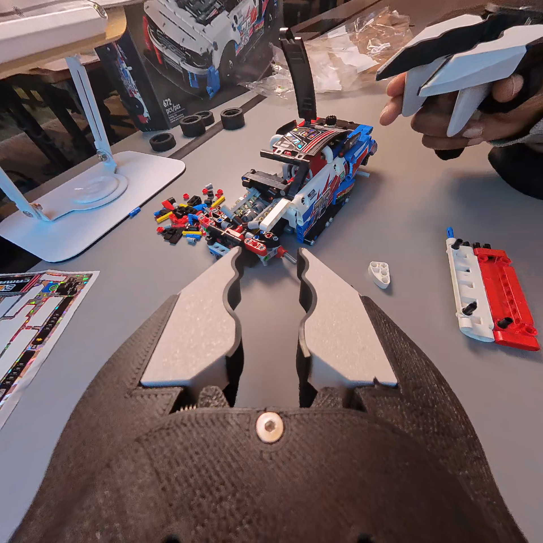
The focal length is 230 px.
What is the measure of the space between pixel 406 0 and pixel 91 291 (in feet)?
5.054

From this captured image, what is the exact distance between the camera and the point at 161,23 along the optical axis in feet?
1.217

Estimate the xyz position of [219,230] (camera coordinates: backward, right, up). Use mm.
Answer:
(-211, -48, 38)

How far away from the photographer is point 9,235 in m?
0.289

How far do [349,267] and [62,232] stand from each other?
342 mm

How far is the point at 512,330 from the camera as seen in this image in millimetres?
163

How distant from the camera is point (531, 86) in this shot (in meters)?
0.166

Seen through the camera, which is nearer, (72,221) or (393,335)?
(393,335)

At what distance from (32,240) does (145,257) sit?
159 mm

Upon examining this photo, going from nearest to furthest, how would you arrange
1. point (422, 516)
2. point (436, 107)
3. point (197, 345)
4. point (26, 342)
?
point (422, 516) < point (197, 345) < point (26, 342) < point (436, 107)

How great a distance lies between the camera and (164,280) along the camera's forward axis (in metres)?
0.227

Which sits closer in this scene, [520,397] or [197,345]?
[197,345]

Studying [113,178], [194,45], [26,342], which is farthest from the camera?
[194,45]

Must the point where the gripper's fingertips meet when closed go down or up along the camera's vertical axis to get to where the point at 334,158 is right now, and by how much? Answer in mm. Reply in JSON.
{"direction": "up", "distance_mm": 105}

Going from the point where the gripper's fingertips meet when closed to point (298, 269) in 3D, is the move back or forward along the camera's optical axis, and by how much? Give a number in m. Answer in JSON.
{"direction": "back", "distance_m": 0.023}

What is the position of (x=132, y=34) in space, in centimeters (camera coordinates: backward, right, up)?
(-35.2, -21.5, 36.7)

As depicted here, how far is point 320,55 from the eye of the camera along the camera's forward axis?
485 millimetres

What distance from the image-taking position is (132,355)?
7.0 cm

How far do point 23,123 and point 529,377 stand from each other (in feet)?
6.872

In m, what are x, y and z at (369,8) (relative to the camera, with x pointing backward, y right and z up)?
(-0.951, 0.408, 1.097)

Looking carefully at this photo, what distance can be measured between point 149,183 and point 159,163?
0.058 m

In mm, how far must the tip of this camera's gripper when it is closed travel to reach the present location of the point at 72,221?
296

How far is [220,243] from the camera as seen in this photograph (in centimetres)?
22.2

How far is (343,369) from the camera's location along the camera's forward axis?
6.6cm

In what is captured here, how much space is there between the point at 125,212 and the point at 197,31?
383mm

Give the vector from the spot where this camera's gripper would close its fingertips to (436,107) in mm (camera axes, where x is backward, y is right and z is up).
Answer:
(-70, 161, 146)

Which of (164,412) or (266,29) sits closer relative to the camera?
(164,412)
